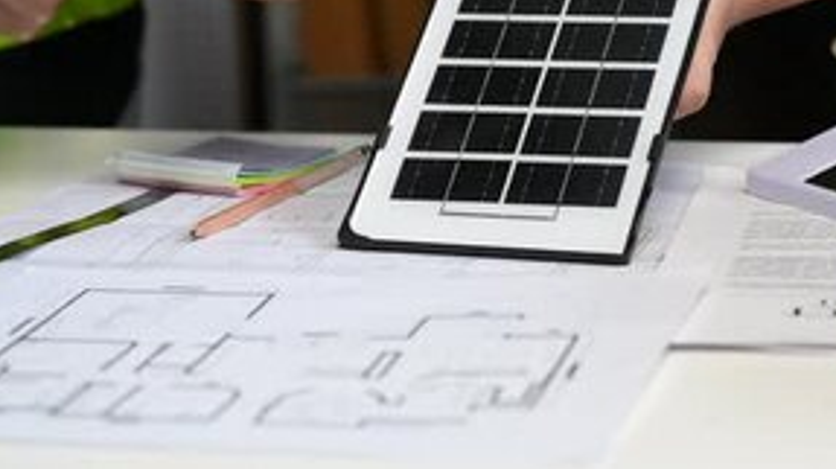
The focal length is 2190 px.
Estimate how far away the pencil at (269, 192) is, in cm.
124.5
